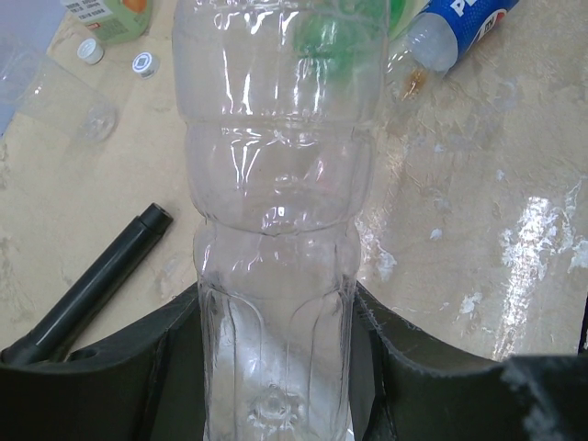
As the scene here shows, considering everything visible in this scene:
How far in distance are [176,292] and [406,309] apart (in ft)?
0.703

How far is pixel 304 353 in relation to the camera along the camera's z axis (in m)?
0.099

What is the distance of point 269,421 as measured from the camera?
10.1 cm

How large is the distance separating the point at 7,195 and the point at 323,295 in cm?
54.0

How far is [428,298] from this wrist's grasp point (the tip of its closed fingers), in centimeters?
17.3

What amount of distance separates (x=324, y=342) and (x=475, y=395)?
60mm

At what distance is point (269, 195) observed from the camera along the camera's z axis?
0.086 meters

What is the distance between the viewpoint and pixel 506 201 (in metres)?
0.281

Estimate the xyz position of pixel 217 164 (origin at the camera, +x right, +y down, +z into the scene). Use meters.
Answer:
(-0.020, -0.014, 0.087)

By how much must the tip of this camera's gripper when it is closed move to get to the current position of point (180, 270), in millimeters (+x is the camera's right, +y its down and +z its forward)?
(-110, 22, 206)

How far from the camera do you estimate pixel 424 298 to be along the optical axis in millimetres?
280

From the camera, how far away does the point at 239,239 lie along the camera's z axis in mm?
89

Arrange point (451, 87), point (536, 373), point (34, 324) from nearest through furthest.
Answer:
point (536, 373)
point (451, 87)
point (34, 324)

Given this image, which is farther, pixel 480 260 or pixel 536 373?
pixel 480 260

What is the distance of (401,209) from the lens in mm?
304

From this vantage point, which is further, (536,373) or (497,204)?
(497,204)

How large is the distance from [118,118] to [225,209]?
1.407ft

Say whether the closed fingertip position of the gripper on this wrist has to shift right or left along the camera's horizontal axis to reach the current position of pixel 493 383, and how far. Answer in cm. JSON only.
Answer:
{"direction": "right", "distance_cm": 3.0}

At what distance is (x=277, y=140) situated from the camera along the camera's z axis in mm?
83

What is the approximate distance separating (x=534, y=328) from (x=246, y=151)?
0.263 m

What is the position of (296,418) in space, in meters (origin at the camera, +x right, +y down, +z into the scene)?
(-0.001, 0.056, 0.103)

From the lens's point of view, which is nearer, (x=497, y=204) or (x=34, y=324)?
(x=497, y=204)

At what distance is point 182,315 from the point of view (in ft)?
0.329

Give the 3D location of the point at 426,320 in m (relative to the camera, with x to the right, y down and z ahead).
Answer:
(0.098, 0.075, 0.275)

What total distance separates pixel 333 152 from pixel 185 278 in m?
0.297

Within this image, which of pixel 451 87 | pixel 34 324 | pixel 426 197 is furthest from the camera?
pixel 34 324

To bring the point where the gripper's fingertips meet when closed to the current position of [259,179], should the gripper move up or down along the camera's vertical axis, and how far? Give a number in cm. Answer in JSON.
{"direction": "up", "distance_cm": 3.5}
